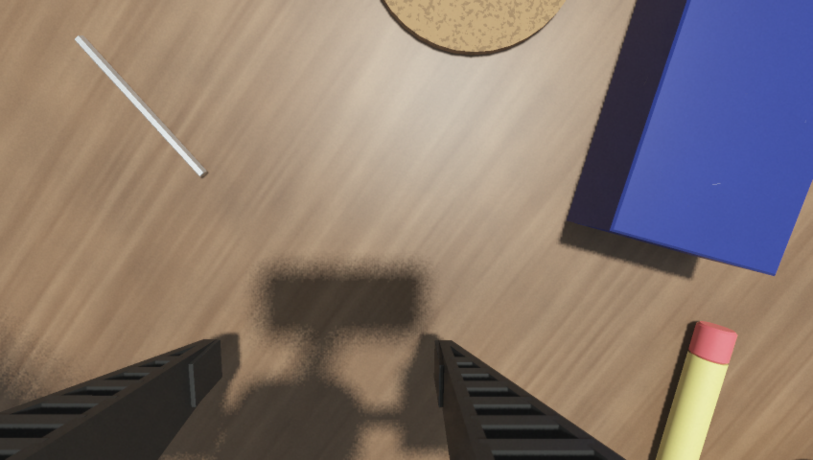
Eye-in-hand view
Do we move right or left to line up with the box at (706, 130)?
right
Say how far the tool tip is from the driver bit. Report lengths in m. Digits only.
0.127
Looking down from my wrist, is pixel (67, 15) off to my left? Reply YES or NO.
YES
